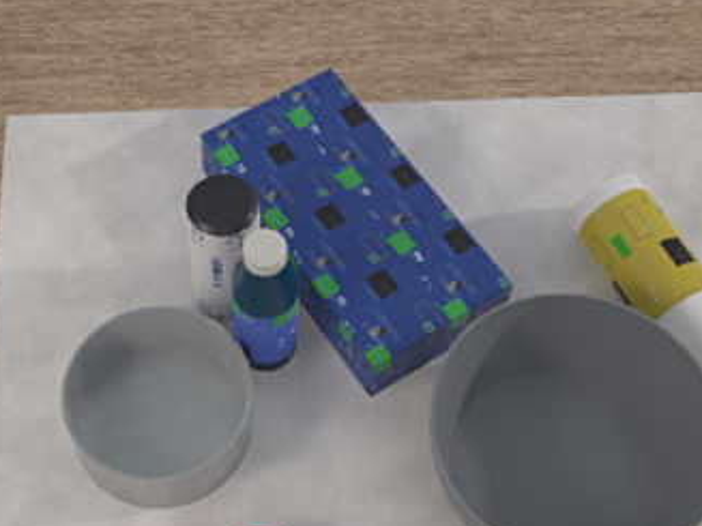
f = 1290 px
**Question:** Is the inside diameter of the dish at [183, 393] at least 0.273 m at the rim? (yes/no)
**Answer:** No

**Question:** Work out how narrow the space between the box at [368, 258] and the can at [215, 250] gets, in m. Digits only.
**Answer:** 0.017

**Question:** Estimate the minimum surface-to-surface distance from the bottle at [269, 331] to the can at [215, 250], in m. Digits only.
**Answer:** 0.005

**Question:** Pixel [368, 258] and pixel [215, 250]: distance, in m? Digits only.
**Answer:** 0.129

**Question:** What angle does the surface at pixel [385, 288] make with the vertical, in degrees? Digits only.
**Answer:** 90

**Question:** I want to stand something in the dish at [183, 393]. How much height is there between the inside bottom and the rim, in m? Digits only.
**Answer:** 0.056

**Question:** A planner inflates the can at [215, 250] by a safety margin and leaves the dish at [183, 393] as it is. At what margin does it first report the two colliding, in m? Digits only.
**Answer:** 0.027

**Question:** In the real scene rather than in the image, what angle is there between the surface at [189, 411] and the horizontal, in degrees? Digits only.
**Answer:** 0

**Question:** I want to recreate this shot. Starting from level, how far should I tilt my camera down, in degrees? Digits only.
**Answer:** 60

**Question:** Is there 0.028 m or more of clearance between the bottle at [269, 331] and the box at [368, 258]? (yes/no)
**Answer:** No

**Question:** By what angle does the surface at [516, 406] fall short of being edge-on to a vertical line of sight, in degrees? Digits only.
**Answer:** 90

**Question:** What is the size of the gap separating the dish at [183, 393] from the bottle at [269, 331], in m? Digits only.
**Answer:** 0.009

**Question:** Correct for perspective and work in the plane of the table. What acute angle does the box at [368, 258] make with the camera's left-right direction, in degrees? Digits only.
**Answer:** 56

